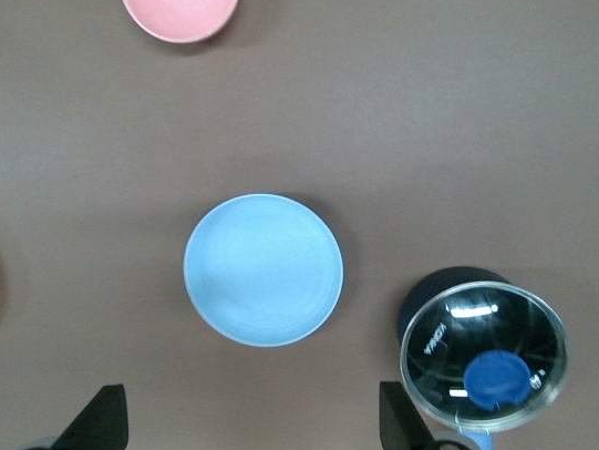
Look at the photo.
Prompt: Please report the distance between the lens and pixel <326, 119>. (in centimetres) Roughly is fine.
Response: It's roughly 51 cm from the lens.

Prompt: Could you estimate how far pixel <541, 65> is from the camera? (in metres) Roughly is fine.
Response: Somewhere near 0.48 m.

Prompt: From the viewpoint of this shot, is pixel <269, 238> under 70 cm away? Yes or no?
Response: Yes

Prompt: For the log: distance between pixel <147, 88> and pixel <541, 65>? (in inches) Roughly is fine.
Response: ~18 in

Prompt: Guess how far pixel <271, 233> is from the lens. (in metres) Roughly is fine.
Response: Depth: 0.54 m.

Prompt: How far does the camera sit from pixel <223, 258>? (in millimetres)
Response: Approximately 546 mm.

